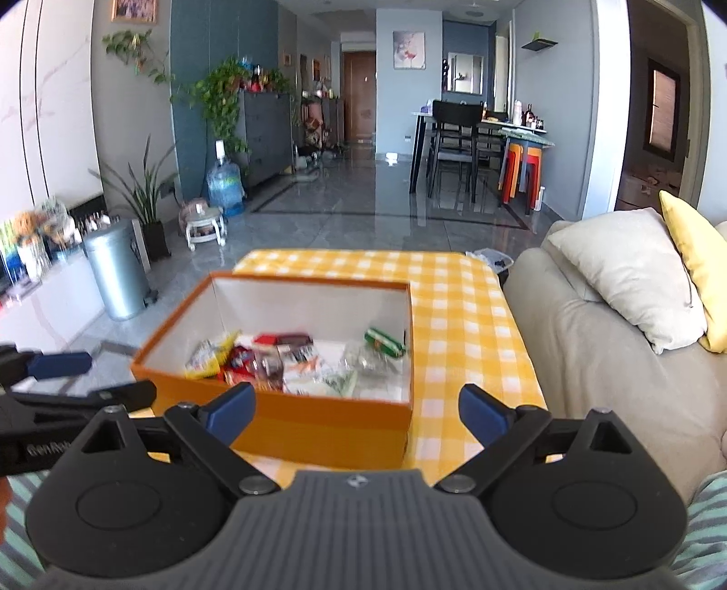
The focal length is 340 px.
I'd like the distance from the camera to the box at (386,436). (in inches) 11.4
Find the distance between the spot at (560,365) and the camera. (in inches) 22.8
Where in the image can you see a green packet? (385,341)
